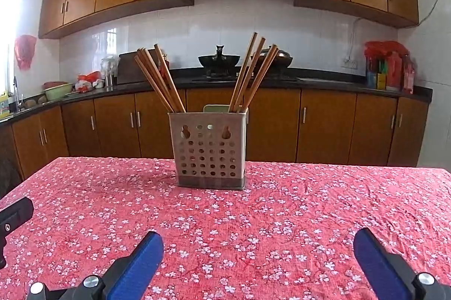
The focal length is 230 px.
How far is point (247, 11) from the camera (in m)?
1.711
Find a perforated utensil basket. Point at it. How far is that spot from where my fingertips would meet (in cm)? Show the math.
Where the fingertips would meet: at (261, 229), depth ~ 12.9 cm
Perforated utensil basket: at (208, 142), depth ~ 38.9 cm
Forward = object depth - fingertip depth = 38.9 - 12.9 = 26.0 cm
Right of the fingertips ~ -8.8 cm
Down from the fingertips ~ -7.9 cm
Total distance = sqrt(forward**2 + right**2 + down**2) = sqrt(26.0**2 + (-8.8)**2 + (-7.9)**2) = 28.6 cm
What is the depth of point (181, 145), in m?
0.393
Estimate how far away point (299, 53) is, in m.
1.893
